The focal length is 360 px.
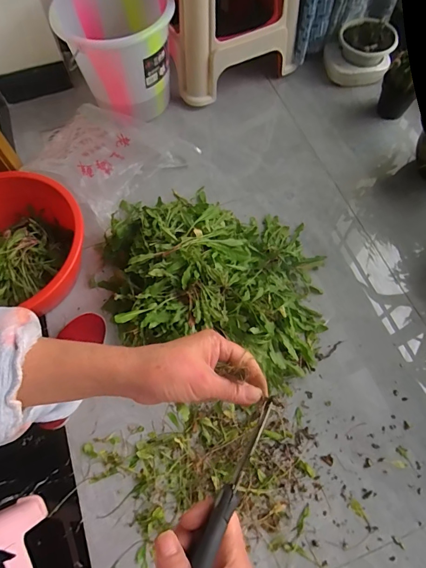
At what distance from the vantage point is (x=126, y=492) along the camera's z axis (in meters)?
0.687

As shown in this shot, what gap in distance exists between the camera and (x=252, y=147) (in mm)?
1015

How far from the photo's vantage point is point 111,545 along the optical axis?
65.4cm

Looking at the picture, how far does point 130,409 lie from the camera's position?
2.428ft

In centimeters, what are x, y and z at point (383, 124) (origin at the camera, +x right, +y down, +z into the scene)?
(49.2, -46.1, 104.6)

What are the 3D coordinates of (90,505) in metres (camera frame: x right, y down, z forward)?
(-0.231, 0.417, 0.681)

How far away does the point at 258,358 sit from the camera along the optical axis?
721mm

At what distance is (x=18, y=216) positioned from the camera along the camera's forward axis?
0.892 metres

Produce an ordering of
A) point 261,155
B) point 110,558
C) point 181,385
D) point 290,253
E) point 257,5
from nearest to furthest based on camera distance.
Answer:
point 181,385
point 110,558
point 290,253
point 261,155
point 257,5

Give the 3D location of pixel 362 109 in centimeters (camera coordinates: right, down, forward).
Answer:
(44.0, -51.4, 106.9)

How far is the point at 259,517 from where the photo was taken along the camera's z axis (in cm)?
65.6

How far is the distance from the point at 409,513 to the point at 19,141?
1309 millimetres

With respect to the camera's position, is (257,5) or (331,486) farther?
(257,5)

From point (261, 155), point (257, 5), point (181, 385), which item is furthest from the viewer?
point (257, 5)

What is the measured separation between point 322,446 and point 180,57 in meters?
1.061

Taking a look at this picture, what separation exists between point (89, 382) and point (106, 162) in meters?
0.761

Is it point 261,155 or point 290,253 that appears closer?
point 290,253

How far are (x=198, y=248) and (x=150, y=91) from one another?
0.504 meters

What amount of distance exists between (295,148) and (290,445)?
2.539 feet

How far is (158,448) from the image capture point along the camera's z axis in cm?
71.0

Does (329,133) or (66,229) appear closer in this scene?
(66,229)

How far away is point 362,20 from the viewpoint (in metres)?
1.064

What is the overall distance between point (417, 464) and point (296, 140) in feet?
2.766
